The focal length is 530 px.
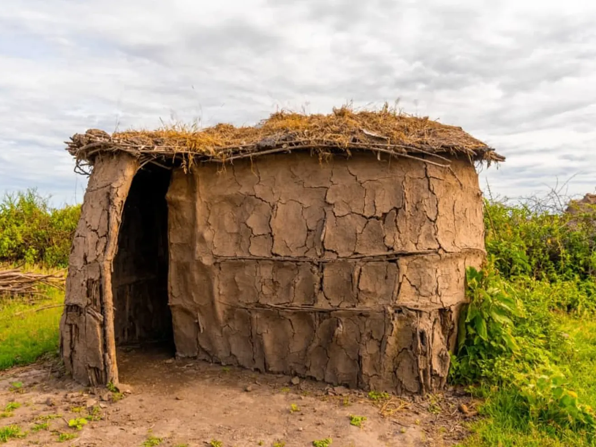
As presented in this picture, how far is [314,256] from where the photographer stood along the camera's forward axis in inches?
200

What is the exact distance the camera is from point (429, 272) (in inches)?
195

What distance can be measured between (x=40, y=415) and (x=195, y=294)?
183 cm

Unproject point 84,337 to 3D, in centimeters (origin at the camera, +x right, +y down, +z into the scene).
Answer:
(-202, 108, 500)

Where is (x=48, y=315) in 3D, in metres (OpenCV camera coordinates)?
(-4.13, 1.52, 8.76)

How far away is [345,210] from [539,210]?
7004mm

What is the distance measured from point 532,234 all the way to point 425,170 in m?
5.87

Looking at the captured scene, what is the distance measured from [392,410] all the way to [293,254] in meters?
1.67

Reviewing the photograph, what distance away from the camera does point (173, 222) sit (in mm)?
5717

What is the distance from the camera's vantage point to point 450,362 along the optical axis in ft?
16.6

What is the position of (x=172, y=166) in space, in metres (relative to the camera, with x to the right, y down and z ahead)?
(-1.35, -0.61, 5.69)

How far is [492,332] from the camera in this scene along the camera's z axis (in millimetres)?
5162

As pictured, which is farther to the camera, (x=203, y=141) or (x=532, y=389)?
(x=203, y=141)

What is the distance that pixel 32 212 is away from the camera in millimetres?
14752

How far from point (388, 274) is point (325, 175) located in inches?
44.1

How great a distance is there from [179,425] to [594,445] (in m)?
3.16

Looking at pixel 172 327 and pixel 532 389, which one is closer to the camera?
pixel 532 389

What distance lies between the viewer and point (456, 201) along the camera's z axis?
5320 mm

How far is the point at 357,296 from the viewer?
497 cm

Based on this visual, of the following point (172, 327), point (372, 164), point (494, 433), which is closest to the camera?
point (494, 433)

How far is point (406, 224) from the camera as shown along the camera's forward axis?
4.95 meters

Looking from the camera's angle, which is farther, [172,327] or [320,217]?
[172,327]

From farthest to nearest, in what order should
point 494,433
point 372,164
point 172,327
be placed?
point 172,327 > point 372,164 > point 494,433
